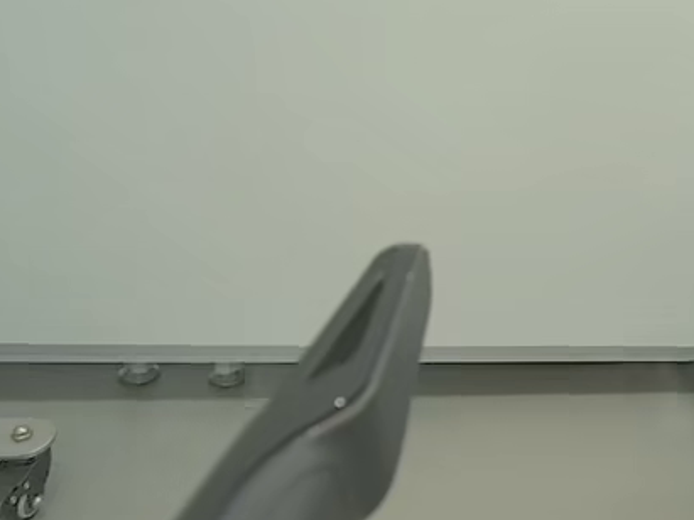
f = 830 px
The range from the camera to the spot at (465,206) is 817 mm.
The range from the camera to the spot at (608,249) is 840 mm.
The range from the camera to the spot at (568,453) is 868 mm.
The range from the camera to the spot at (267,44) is 742 mm.
